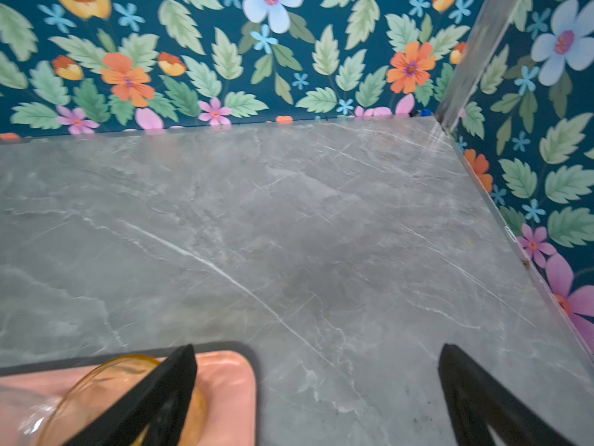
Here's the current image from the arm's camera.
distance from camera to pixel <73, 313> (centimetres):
31.2
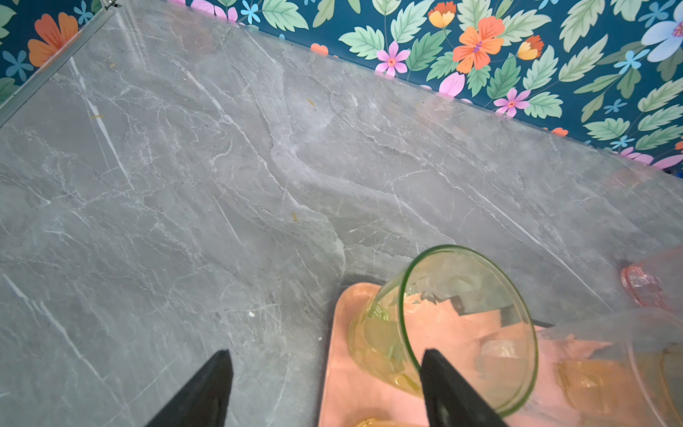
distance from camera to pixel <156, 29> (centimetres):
37.9
